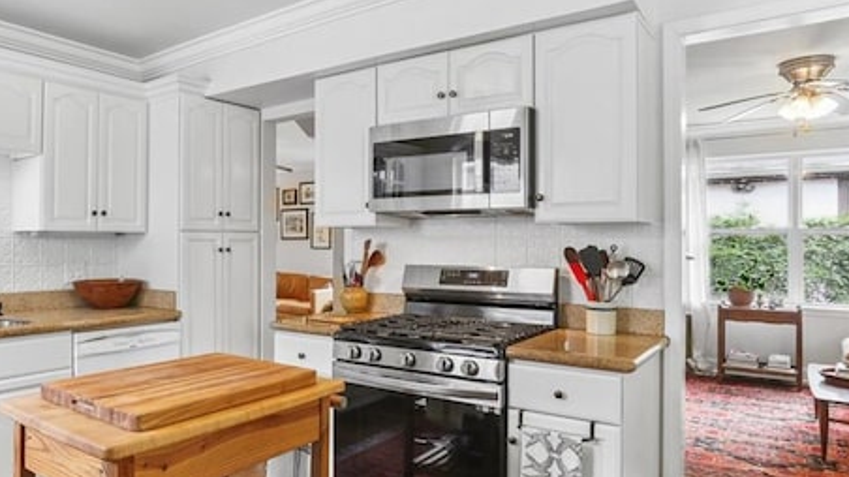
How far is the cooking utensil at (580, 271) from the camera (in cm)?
258.4
